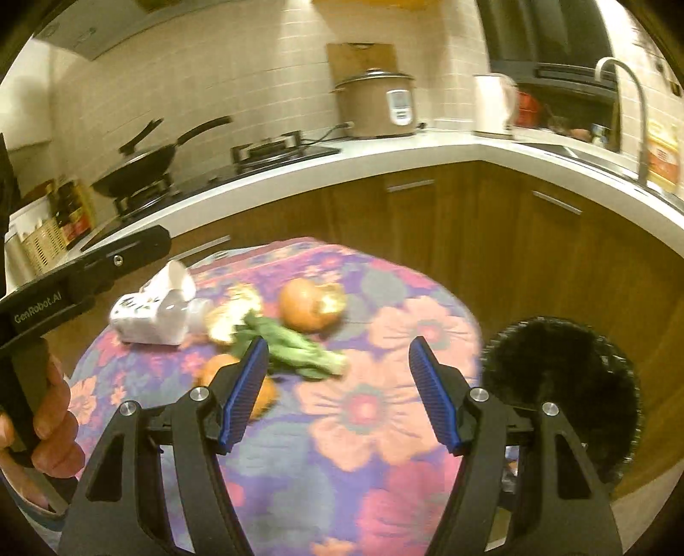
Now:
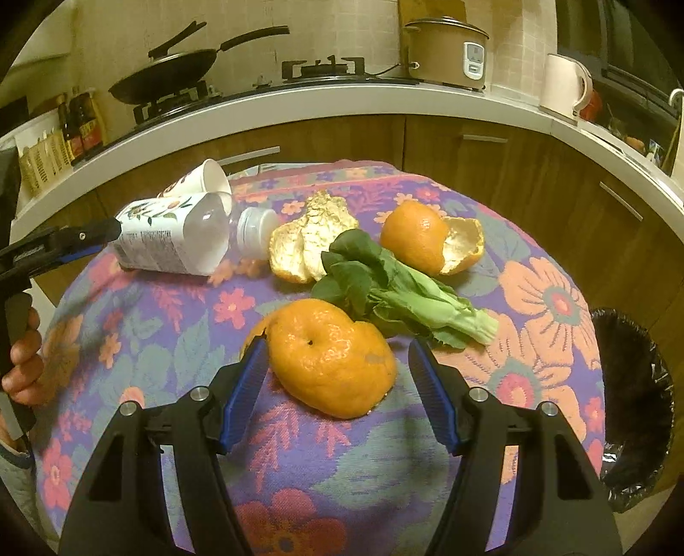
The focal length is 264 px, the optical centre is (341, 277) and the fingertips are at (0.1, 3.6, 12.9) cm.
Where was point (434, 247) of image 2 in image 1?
[309, 310]
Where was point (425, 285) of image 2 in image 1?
[289, 339]
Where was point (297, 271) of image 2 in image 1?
[225, 338]
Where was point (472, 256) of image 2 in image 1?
[334, 312]
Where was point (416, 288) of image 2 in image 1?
[283, 342]
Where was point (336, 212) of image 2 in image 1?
[250, 294]
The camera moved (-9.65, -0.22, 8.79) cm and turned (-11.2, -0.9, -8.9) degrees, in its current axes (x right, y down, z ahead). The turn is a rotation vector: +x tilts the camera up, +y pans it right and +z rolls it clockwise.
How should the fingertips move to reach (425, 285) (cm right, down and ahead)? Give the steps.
Match in image 1: (289, 339)
Lens distortion: small
With the camera's turn undone = (289, 339) rotated by (11.2, 0.9, 8.9) degrees = (290, 278)
Parallax in x = 290 - 425 = -135 px
Pixels from centre = 290 - 341 = -51 px
Depth = (focal length · move right - pixels from centre · move ahead) / parallax = (264 · (-9.65) - (-51) · 8.79) / (-135) = (-2547.6 - (-448.29)) / (-135) = -2099.31 / (-135) = 15.6 cm
Right of the camera ≈ 5.2 cm
Down from the camera ≈ 0.5 cm
Offset = (right, down, depth) - fingertips = (5.2, 0.5, 15.6) - (0.1, 3.6, 12.9) = (5.1, -3.1, 2.7) cm
Between the fingers? no
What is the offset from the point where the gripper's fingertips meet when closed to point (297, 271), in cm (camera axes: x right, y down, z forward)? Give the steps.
Match in image 1: (225, 338)
Lens distortion: too large to triangulate
Depth ≈ 18.2 cm
Right of the camera = (x - centre x) · depth / focal length = (297 - 341) · 18.2 / 264 = -3.0 cm
Down from the camera = (y - centre y) · depth / focal length = (271 - 277) · 18.2 / 264 = -0.4 cm
Offset = (right, down, depth) - fingertips = (-3.0, -0.4, 18.2) - (0.1, 3.6, 12.9) = (-3.1, -4.0, 5.3) cm
Between the fingers? no
